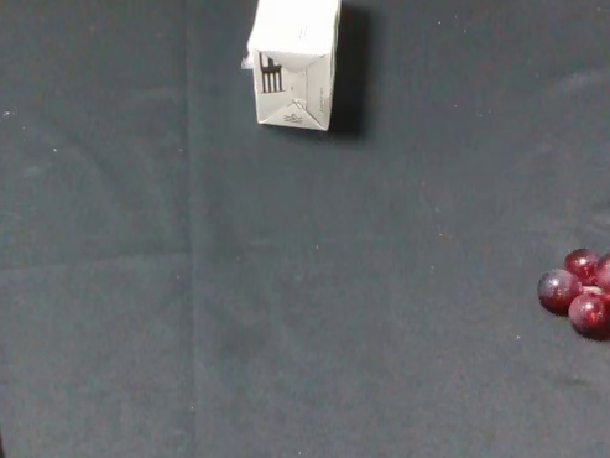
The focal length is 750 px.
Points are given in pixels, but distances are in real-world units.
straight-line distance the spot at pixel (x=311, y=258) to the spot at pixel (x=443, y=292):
2.8 inches.
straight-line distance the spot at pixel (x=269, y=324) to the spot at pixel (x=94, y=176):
5.4 inches.
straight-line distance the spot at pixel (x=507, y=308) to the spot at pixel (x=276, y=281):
4.7 inches.
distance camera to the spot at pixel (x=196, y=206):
16.6 inches.
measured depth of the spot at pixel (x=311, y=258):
15.9 inches.
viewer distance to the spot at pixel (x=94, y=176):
16.9 inches.
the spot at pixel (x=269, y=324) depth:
15.1 inches.
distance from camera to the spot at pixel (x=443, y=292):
15.5 inches.
